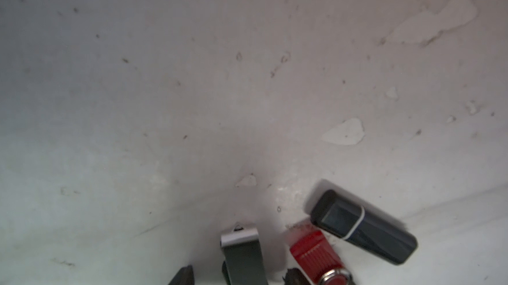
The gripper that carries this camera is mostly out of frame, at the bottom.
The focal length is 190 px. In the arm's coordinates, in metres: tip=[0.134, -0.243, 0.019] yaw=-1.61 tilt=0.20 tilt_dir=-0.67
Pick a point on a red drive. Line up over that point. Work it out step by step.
Red drive: pixel (313, 252)
Going straight down, the gripper lands at: (243, 278)
Error right in the image ≈ 0.032 m
Error up in the image ≈ 0.014 m
Image right, in the arm's axes = (cos(yaw), sin(yaw)) = (cos(-1.61), sin(-1.61)) = (-0.039, -0.999)
Image up, in the arm's axes = (-sin(yaw), cos(yaw)) = (0.999, -0.039)
Move = error right * image right + error up * image up = 0.032 * (-0.039, -0.999) + 0.014 * (0.999, -0.039) = (0.013, -0.033) m
New position = tip + move = (0.134, -0.243) + (0.013, -0.033) = (0.147, -0.276) m
Length of the move = sqrt(0.013^2 + (-0.033)^2) = 0.035 m
Lined up before moving (within 0.02 m)? 0.035 >= 0.02, so no
